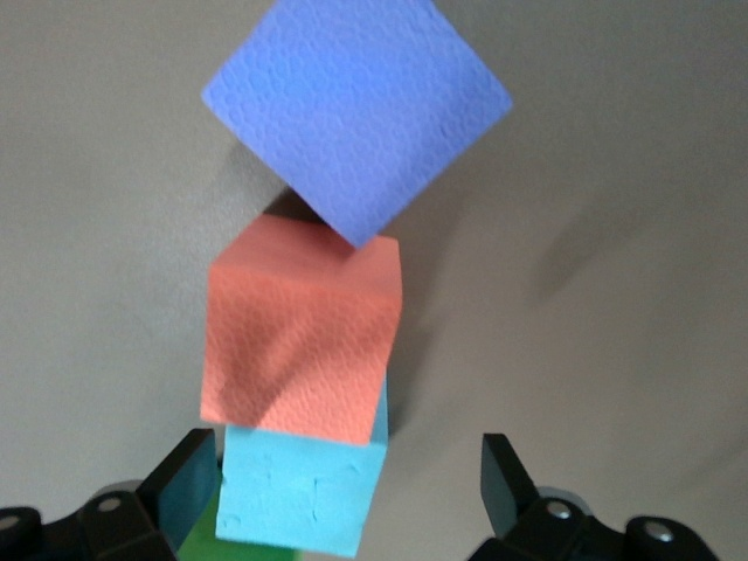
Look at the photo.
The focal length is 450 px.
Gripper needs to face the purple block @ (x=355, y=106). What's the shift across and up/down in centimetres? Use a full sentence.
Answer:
Pointing the fingers straight at the purple block @ (x=355, y=106) calls for a shift of 0.5cm right and 11.2cm up.
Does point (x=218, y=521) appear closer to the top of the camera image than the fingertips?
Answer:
No.
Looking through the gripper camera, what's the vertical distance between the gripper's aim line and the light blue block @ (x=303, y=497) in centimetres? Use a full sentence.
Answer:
Looking through the wrist camera, the vertical separation between the gripper's forward line and the light blue block @ (x=303, y=497) is 2.0cm down.
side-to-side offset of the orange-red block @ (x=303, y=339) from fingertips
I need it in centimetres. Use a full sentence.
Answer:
The TCP must translate sideways to align with the orange-red block @ (x=303, y=339), by 1.3cm left.
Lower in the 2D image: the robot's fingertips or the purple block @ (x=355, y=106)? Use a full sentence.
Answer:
The robot's fingertips are lower in the 2D image.
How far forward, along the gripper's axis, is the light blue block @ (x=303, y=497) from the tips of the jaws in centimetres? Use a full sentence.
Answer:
The remaining forward travel before the fingers are even with the light blue block @ (x=303, y=497) is 0.8cm.
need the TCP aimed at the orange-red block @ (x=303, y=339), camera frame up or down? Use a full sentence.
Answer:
For the jaws to point directly at the orange-red block @ (x=303, y=339), the camera frame direction is up.
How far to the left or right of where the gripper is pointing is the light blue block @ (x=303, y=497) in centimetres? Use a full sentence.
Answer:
To be in line with the light blue block @ (x=303, y=497), the fingertips should slide 1.8cm left.
